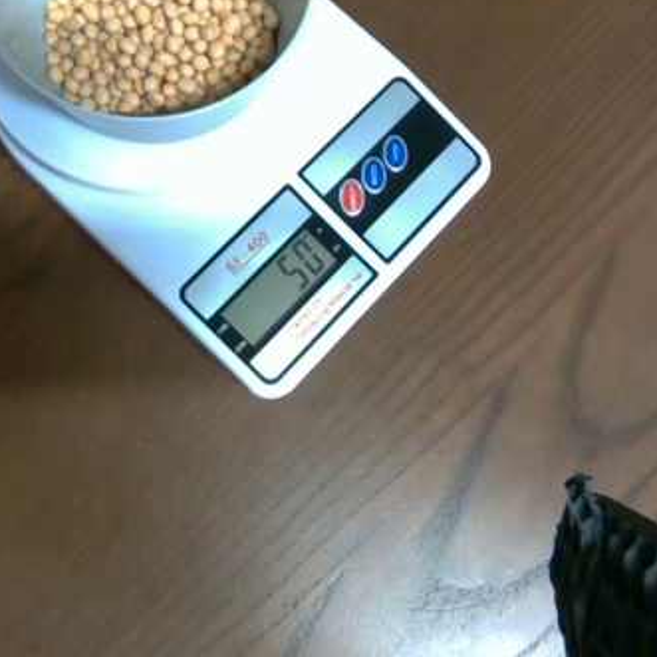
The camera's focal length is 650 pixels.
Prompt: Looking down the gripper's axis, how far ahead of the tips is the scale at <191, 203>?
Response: 18.8 centimeters ahead.

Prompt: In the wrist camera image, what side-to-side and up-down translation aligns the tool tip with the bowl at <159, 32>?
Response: Slide 3.7 centimeters left and 5.5 centimeters up.

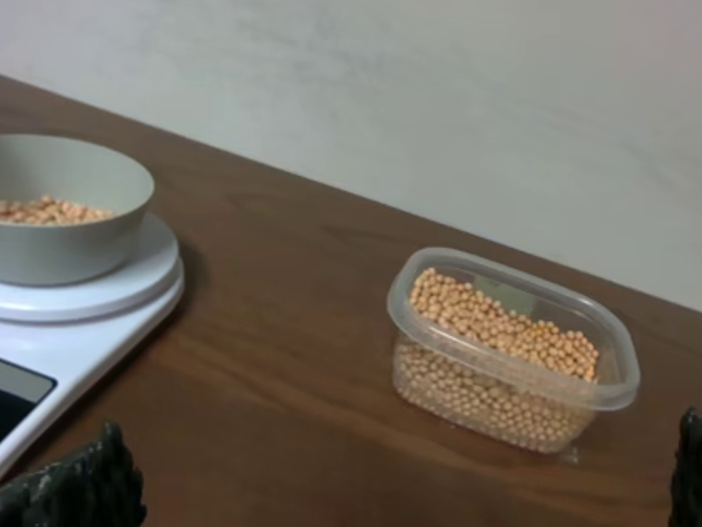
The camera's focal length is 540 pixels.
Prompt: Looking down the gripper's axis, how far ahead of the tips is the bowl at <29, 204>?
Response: 26.2 centimeters ahead.

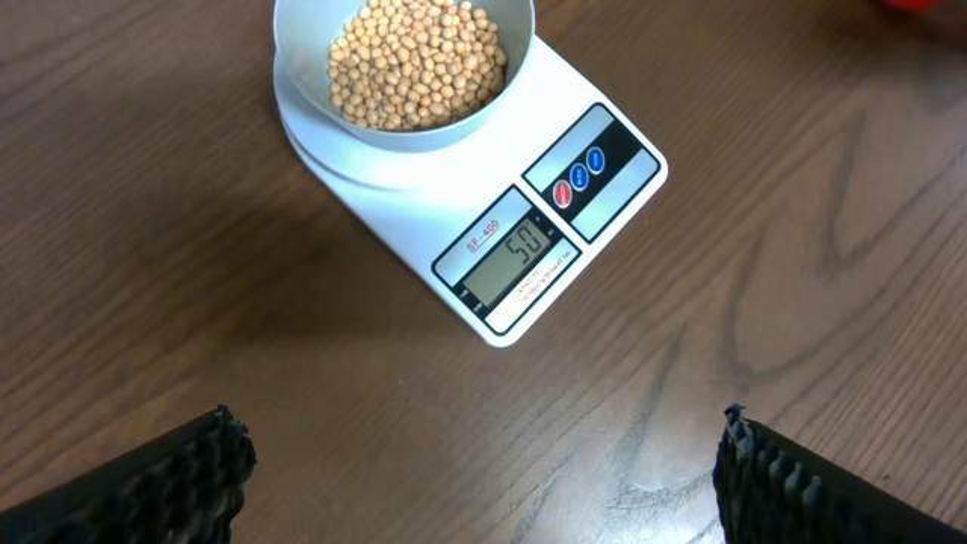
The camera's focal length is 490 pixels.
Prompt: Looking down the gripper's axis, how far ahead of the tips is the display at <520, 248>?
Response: 18.0 centimeters ahead.

